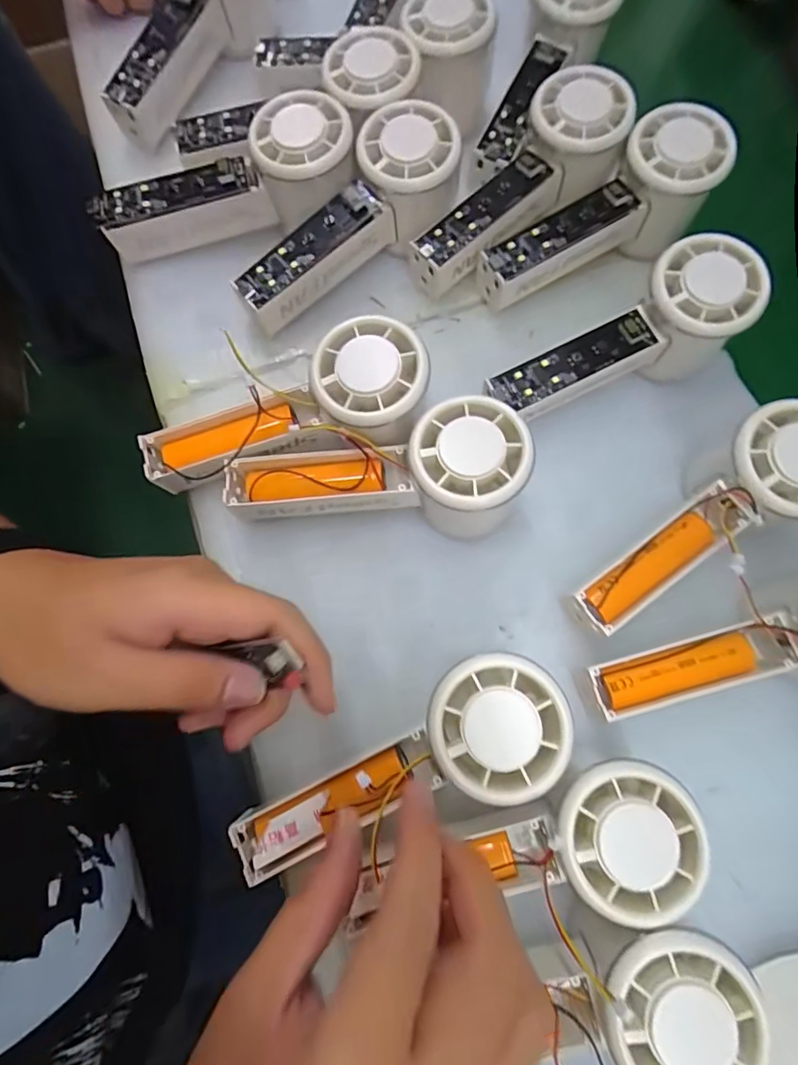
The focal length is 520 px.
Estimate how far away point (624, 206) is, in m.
0.28
